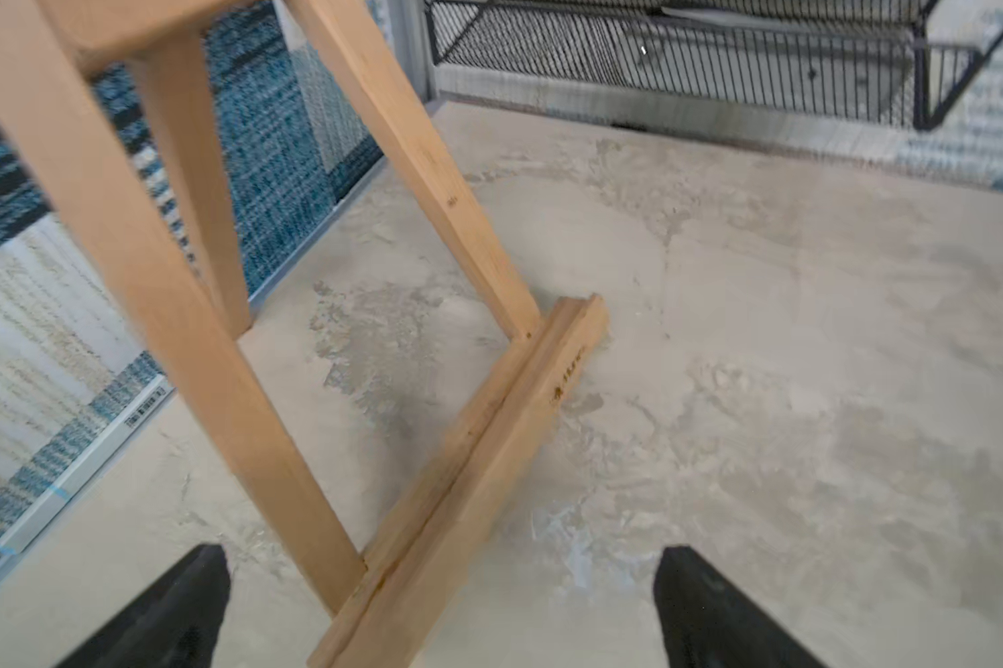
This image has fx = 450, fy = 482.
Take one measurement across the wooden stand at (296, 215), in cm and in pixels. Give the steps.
True size ~ 11.3 cm
Opposite edges: (128, 316), (435, 132)
Size in pixels = sqrt((435 - 128)**2 + (316 - 132)**2) = 358 px
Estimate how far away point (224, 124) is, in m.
0.331
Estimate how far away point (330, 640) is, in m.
0.156
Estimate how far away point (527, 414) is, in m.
0.189
